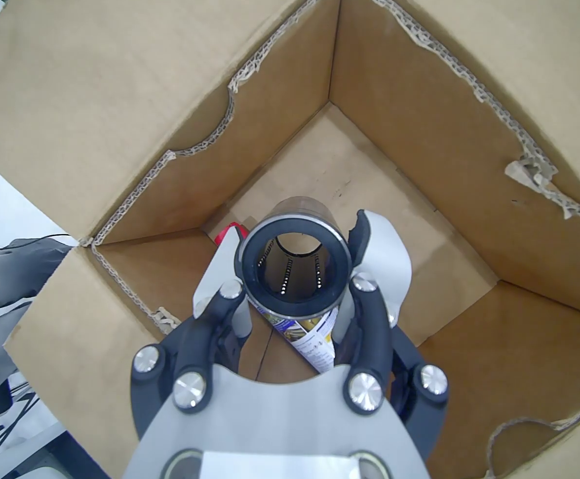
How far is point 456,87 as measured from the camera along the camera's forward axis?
4.64 inches

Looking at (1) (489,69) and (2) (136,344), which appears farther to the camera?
(2) (136,344)

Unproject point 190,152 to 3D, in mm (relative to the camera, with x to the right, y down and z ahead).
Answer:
(-65, -55, 146)

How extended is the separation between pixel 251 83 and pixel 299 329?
20.4 cm

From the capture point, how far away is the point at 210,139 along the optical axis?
15.2cm

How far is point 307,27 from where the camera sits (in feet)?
0.415

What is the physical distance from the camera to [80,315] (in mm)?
141

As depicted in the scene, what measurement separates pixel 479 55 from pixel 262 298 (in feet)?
0.520

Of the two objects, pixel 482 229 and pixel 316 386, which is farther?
pixel 482 229

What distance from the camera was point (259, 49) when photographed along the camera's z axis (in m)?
0.120

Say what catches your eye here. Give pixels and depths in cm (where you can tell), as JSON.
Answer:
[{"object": "printed can", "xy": [311, 334], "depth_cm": 22.4}, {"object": "box", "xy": [129, 103], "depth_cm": 12.0}, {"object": "red cap", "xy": [227, 232]}]

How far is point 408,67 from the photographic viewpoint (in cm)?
13.3

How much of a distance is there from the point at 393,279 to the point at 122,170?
0.502ft

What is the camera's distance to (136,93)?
119 mm

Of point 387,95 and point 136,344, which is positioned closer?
point 136,344

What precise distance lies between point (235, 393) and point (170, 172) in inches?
5.21

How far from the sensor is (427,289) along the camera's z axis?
27.1 centimetres

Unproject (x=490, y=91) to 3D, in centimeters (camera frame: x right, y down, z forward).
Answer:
(10.1, -7.5, 10.8)
